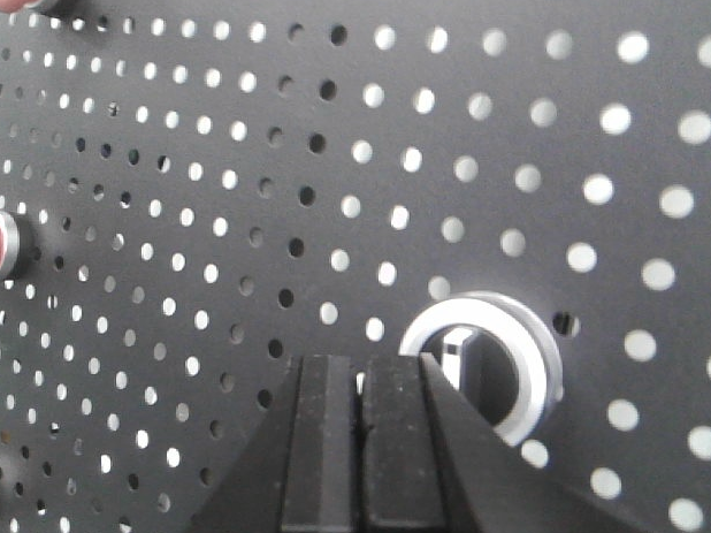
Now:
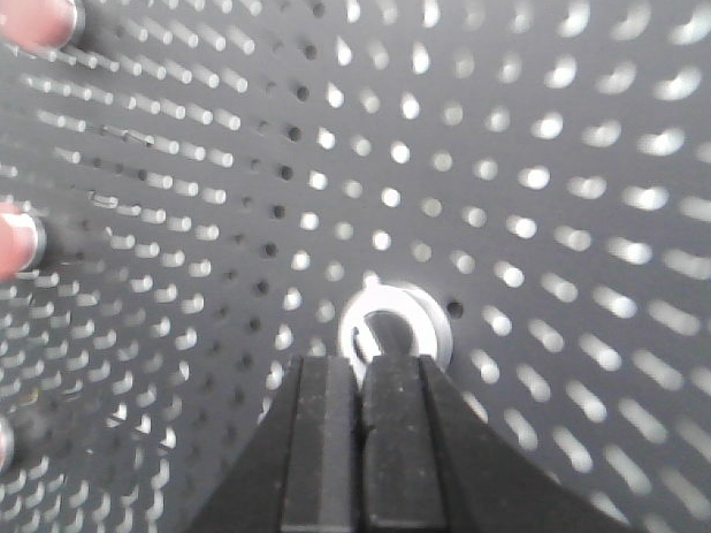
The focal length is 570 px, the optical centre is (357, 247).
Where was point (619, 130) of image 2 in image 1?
out of view
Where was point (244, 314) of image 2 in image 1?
[263, 333]
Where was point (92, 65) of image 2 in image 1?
[77, 25]
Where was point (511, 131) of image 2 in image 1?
[651, 65]
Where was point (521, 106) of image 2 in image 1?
[667, 27]
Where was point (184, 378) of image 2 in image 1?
[185, 417]
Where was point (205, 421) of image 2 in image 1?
[211, 475]
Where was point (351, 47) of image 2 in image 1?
out of view
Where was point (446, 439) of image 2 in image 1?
on the gripper
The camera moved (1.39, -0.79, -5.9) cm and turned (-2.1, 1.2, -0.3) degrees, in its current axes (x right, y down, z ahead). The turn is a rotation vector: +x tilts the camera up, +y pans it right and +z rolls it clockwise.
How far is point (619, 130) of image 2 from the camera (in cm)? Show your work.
Match in image 1: out of view, so can't triangulate
Depth by eye ≈ 17.6 cm
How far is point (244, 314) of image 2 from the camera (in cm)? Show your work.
Match in image 1: (263, 333)
Lens distortion: small
Corrected for the turn = (263, 333) rotated by (2.1, -1.2, 0.3) degrees = (251, 311)
Parallax in x = 251 - 244 = 7 px, too small to triangulate
Depth by eye ≈ 24.6 cm
